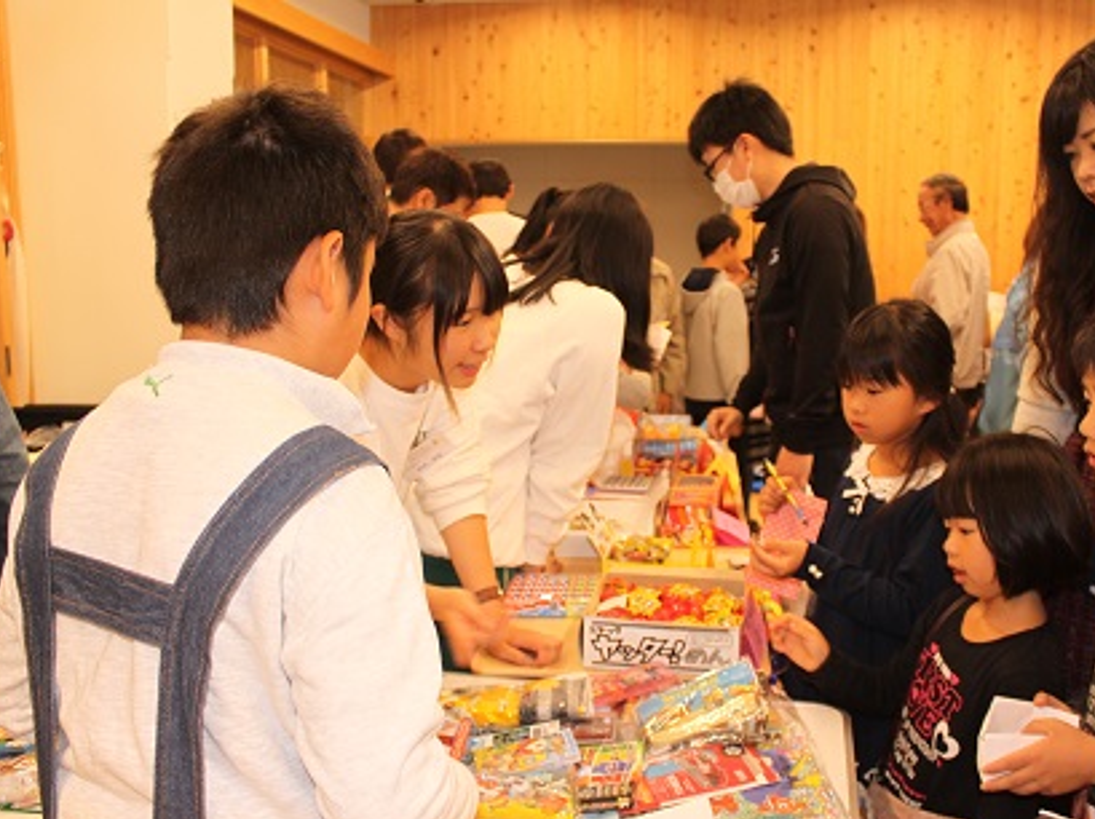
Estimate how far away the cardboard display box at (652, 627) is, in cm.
187.4
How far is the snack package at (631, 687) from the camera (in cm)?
179.3
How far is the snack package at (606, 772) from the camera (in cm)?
148.4
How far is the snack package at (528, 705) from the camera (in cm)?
168.6
